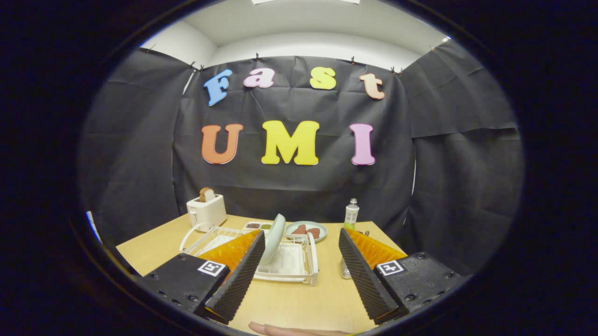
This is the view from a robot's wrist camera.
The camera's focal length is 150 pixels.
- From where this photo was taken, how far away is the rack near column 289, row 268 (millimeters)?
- 371 mm
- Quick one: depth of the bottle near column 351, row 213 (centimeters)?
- 60.8 cm
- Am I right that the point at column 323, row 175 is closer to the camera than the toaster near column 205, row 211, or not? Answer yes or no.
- No
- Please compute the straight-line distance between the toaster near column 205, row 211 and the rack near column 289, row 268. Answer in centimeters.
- 43.1 cm
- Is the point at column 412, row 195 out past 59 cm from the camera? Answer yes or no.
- Yes
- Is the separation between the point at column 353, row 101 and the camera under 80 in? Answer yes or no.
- Yes
